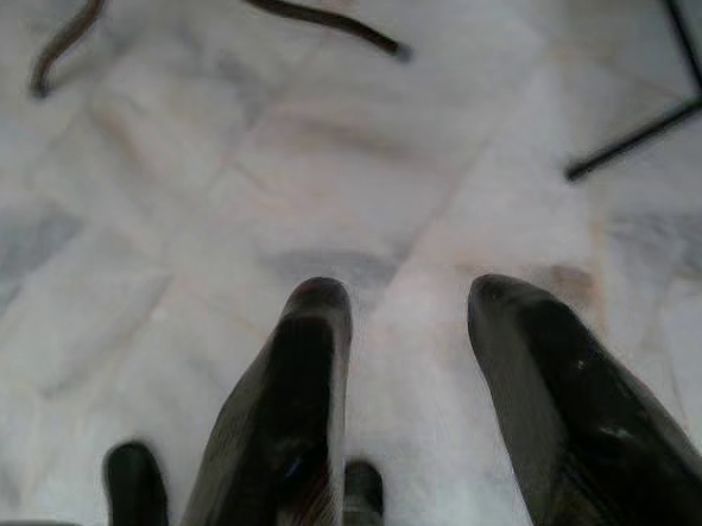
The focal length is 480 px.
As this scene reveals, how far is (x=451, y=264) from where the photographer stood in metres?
0.691

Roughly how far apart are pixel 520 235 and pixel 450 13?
0.432 m

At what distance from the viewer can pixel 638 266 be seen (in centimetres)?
67.8

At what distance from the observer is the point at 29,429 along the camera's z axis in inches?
26.79

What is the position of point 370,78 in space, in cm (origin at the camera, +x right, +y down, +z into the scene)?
(3.3, -31.3, 81.6)

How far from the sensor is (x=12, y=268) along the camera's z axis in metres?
0.767

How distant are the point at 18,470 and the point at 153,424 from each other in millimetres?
195

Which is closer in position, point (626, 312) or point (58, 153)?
point (626, 312)

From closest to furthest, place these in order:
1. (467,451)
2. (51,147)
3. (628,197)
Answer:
(467,451), (628,197), (51,147)

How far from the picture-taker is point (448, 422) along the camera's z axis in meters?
0.632

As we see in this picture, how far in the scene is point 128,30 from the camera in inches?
34.18

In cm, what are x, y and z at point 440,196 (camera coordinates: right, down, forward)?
(13.6, -10.0, 72.9)

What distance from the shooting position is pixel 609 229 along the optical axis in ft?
2.290

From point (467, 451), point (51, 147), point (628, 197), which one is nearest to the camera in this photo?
point (467, 451)

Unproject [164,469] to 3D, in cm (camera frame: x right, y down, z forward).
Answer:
(-25.1, 27.9, 65.2)

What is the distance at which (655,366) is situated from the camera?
644 millimetres

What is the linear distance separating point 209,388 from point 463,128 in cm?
55.5

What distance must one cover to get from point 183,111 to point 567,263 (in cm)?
66.4

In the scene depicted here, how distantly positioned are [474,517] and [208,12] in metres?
0.913

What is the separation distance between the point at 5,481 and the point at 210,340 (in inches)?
13.04

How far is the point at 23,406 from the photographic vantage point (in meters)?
0.690

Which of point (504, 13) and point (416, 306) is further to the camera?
point (504, 13)
